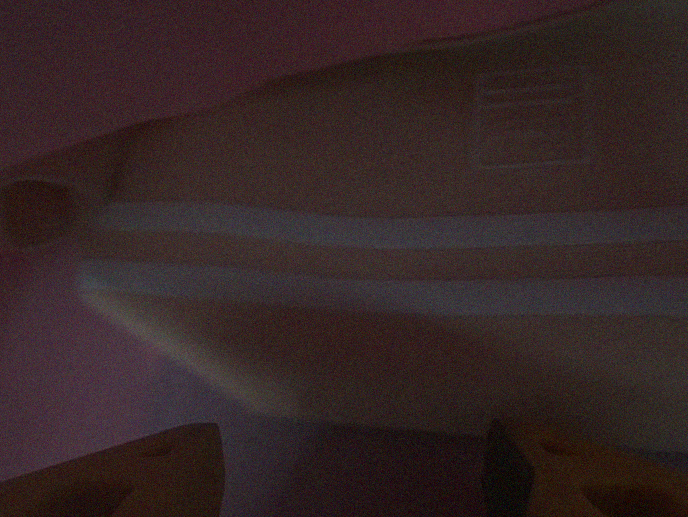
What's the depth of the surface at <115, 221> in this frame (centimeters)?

12.8

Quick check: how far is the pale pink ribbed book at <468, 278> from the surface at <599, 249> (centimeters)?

2.3

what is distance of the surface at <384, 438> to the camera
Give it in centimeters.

11.2

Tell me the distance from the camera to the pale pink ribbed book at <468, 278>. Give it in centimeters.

9.8

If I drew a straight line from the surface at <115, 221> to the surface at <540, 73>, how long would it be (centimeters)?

9.8

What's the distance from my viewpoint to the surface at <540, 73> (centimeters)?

10.0

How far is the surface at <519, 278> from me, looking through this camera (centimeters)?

9.5

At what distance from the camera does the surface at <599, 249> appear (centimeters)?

9.2

